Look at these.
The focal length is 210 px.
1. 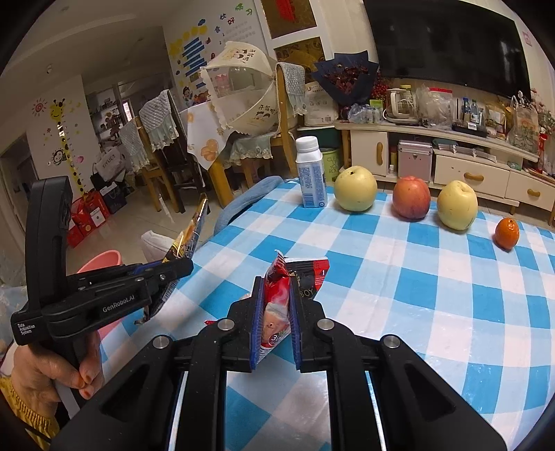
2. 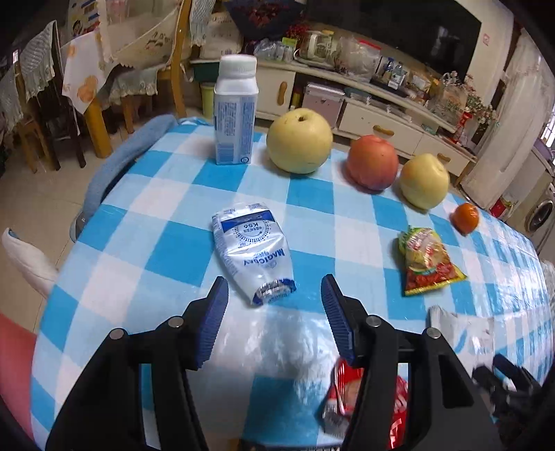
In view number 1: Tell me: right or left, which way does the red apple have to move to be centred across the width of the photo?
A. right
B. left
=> B
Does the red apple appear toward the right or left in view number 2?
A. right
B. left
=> A
